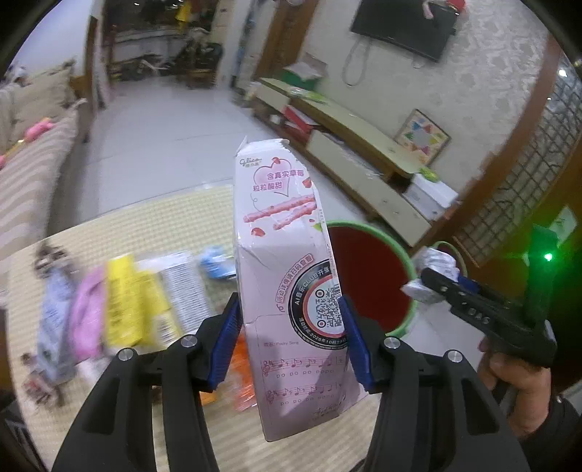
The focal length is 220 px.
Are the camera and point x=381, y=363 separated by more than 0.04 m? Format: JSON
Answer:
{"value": true}
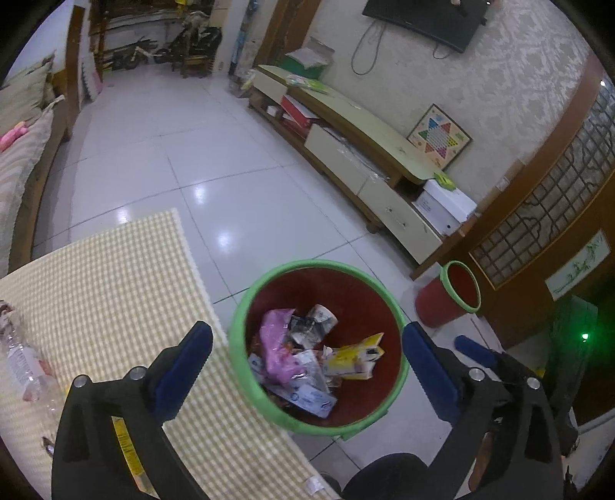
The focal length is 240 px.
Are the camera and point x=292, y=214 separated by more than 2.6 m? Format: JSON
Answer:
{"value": false}
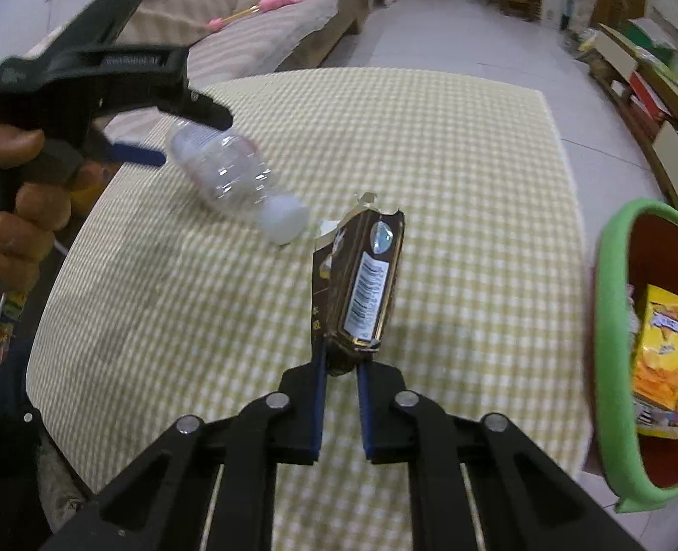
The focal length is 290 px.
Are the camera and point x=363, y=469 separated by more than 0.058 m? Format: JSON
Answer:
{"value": true}
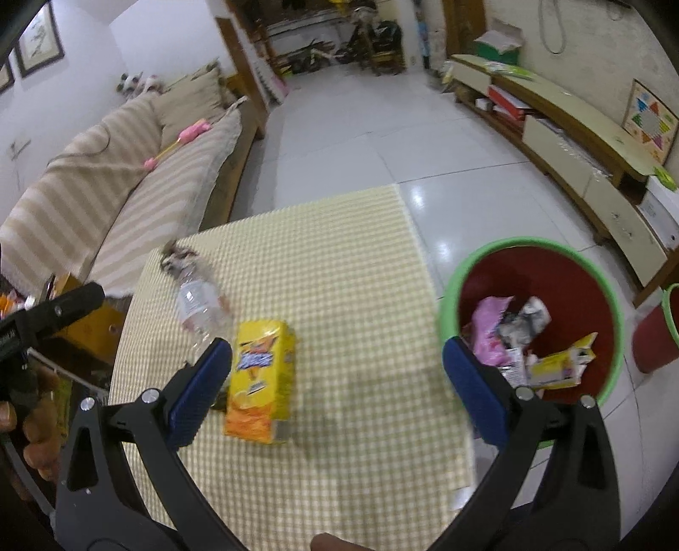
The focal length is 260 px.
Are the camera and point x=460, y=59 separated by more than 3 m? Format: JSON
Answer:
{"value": false}
